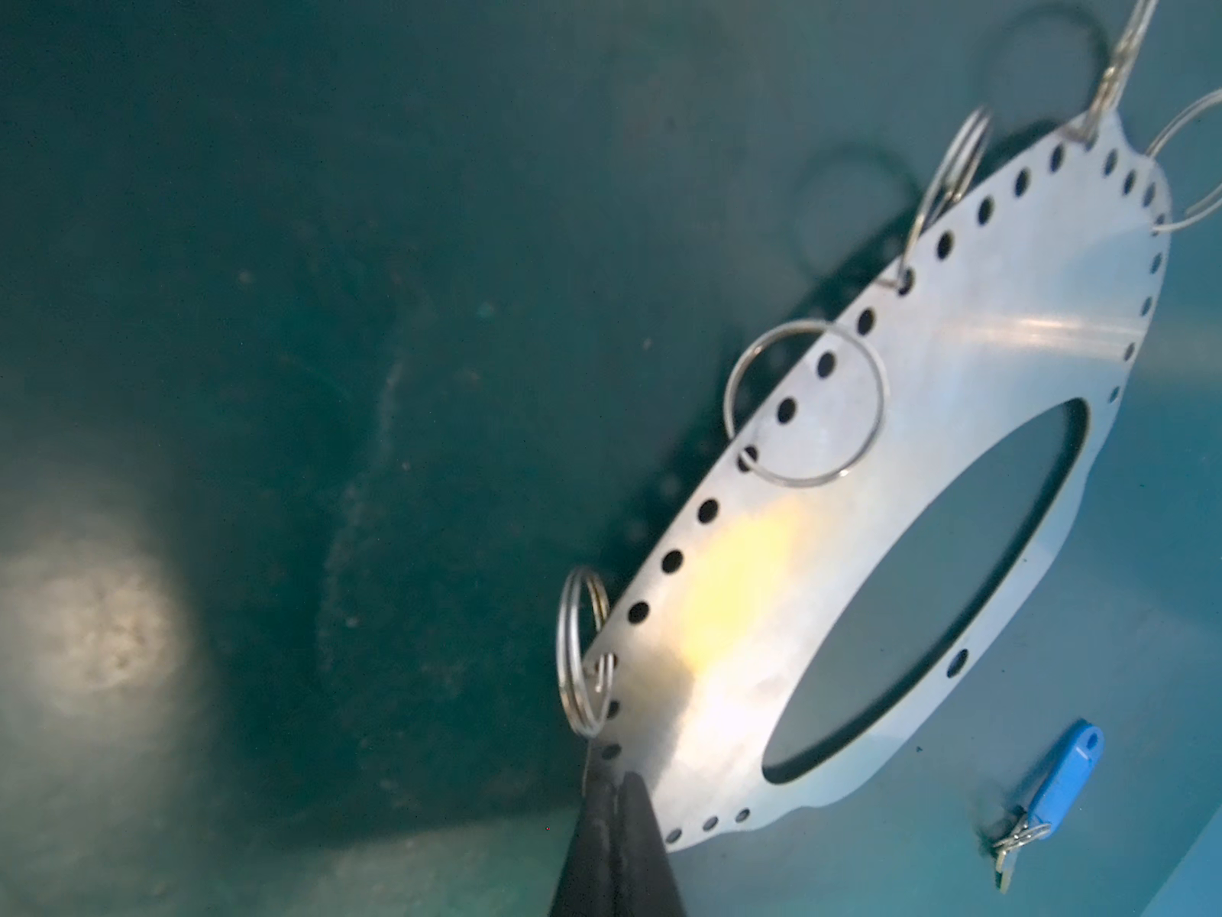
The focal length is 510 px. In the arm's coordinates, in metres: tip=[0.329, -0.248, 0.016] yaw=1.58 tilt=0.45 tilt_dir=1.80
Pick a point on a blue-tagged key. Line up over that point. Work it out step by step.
Blue-tagged key: at (1058, 794)
Going straight down, the gripper lands at: (595, 784)
Error right in the image ~ 0.198 m
Error up in the image ~ -0.089 m
Image right, in the arm's axes = (cos(yaw), sin(yaw)) = (cos(1.58), sin(1.58)) = (-0.009, 1.000)
Image up, in the arm's axes = (-sin(yaw), cos(yaw)) = (-1.000, -0.009)
Move = error right * image right + error up * image up = 0.198 * (-0.009, 1.000) + (-0.089) * (-1.000, -0.009) = (0.087, 0.199) m
Target = tip + move = (0.329, -0.248) + (0.087, 0.199) = (0.416, -0.049) m
Distance to move = sqrt(0.087**2 + 0.199**2) = 0.217 m
Already lined up (within 0.02 m)? 0.217 >= 0.02, so no
